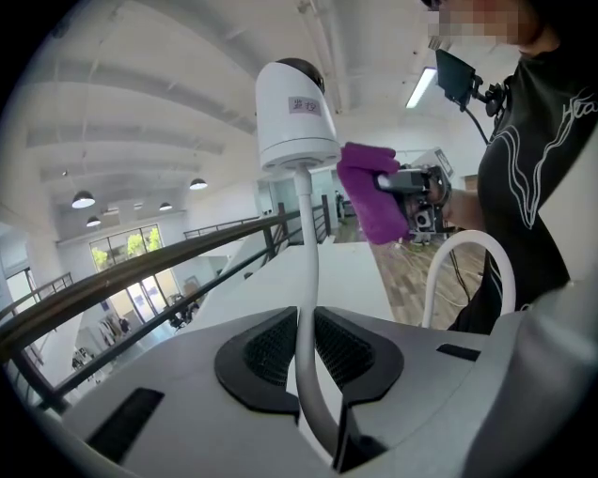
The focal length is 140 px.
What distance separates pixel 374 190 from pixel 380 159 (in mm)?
40

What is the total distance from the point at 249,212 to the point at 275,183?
2.163m

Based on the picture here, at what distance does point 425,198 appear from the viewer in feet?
0.604

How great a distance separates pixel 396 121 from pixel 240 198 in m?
5.619

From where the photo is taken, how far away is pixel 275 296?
21.18 inches

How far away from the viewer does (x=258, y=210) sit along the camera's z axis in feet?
16.421

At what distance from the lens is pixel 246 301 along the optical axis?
1.726 feet

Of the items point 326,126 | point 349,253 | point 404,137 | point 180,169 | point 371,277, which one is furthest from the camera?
point 180,169

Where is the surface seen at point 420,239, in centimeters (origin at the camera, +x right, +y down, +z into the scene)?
(270.0, 2.4, 256.6)

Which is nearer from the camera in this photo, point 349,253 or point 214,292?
point 349,253

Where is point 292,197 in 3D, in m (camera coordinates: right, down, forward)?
(-0.280, -1.874, 6.278)

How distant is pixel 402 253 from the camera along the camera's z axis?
8.059ft

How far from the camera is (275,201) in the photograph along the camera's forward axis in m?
6.464

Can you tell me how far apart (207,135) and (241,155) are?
1352 mm

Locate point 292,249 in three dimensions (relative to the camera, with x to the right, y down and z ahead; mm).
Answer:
(-47, 79, 1083)

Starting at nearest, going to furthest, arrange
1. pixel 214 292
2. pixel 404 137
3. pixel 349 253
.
pixel 349 253 < pixel 214 292 < pixel 404 137

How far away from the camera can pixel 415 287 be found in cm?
147.5

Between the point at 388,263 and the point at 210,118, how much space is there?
5.367 metres

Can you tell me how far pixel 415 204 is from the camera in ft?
0.640

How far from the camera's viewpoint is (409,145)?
2738 millimetres

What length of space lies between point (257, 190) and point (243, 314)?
515.8 cm

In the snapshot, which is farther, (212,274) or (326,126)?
(212,274)

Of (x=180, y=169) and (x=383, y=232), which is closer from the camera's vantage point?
(x=383, y=232)
